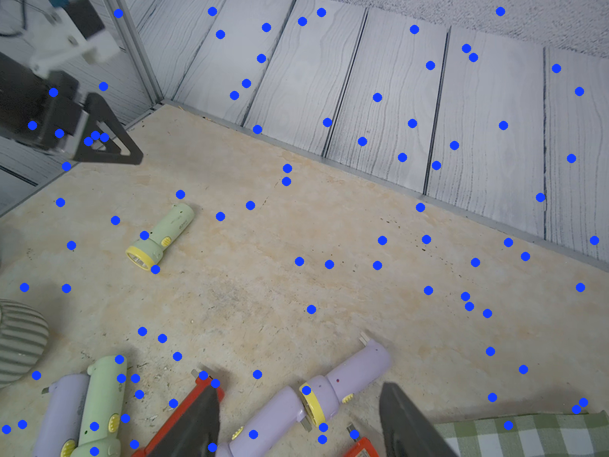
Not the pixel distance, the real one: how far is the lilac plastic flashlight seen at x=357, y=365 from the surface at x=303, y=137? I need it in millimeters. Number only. 446
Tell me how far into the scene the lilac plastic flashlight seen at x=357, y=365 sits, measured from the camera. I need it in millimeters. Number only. 309
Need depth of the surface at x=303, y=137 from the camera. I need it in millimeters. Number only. 582
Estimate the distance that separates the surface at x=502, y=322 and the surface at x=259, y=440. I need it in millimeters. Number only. 370
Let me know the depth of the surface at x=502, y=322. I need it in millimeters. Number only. 373
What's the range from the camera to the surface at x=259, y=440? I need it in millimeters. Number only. 265
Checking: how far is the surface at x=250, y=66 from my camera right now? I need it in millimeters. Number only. 545
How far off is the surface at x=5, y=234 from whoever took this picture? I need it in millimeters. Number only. 440
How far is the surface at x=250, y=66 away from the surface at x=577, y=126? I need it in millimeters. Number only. 554
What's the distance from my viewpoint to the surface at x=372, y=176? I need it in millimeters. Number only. 545
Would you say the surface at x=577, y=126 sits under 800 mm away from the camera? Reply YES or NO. YES
